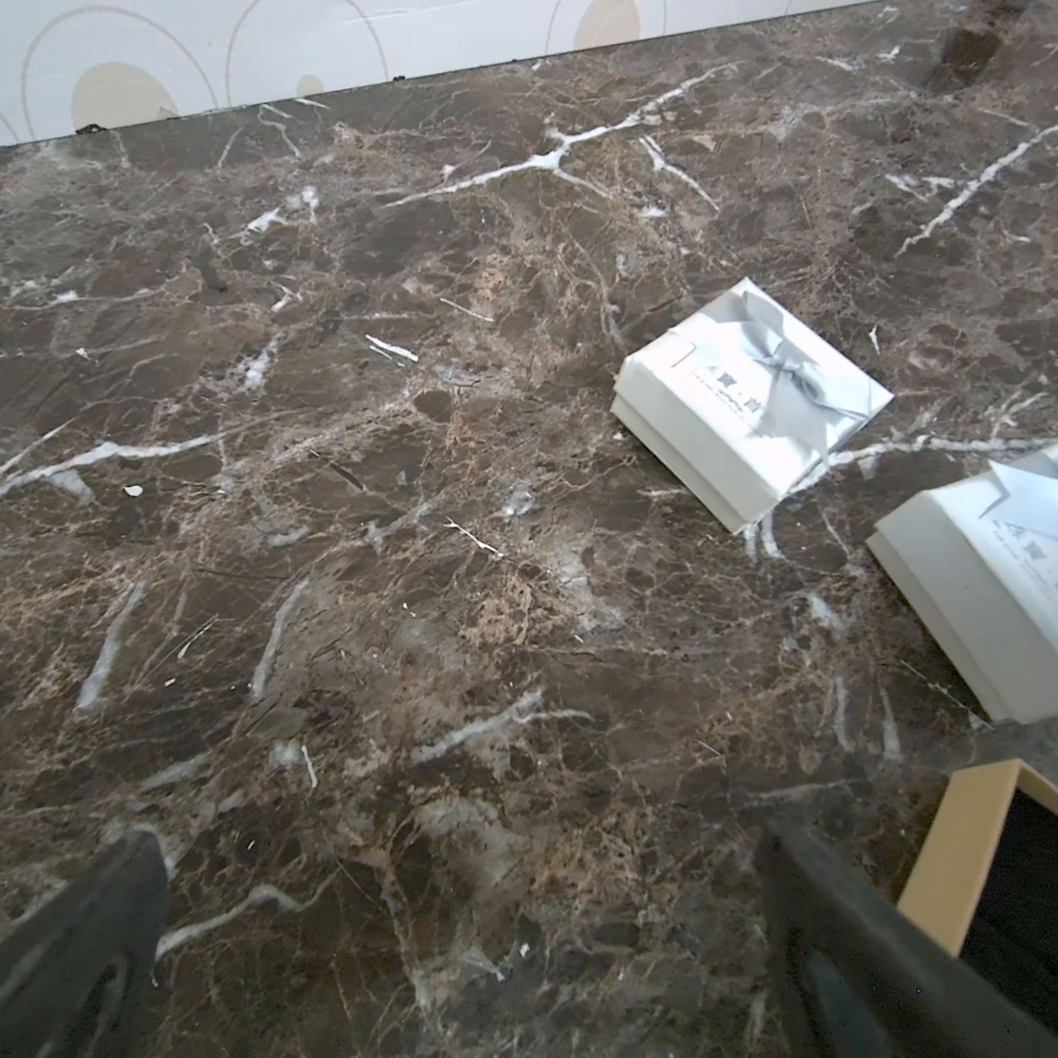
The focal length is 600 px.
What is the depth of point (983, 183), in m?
0.361
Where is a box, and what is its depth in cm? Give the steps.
Pixel: (741, 398)
Edge pixels: (674, 327), (814, 466)
Span in pixels = sqrt((814 - 674)^2 + (466 - 327)^2) = 197 px
Physical span: about 7.0 cm
Distance from the camera = focal length * physical span / span in pixels = 600 * 7.0 / 197 = 21.3 cm
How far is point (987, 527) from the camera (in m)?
0.198
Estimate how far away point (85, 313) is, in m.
0.262
